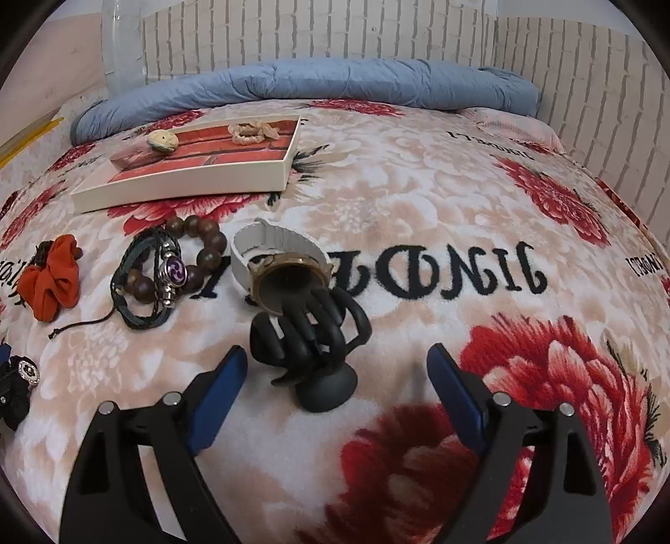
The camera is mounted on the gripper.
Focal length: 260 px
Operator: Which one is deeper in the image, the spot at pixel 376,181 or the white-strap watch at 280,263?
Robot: the spot at pixel 376,181
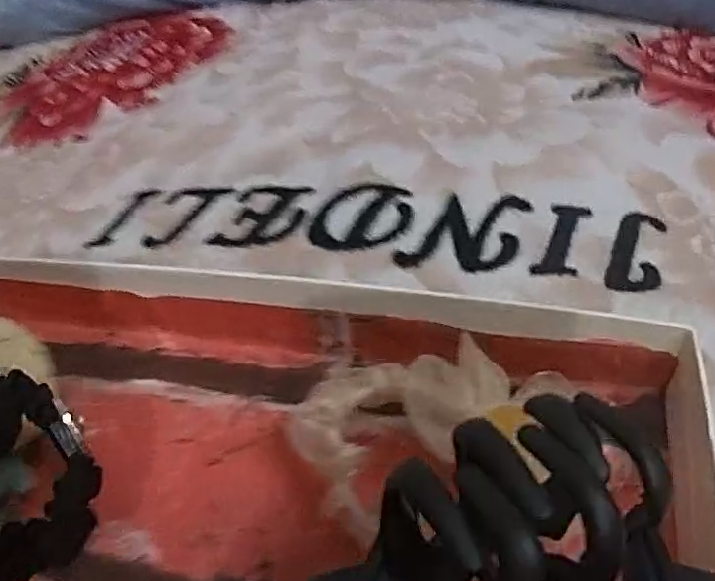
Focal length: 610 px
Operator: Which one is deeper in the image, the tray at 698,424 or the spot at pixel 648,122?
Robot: the spot at pixel 648,122
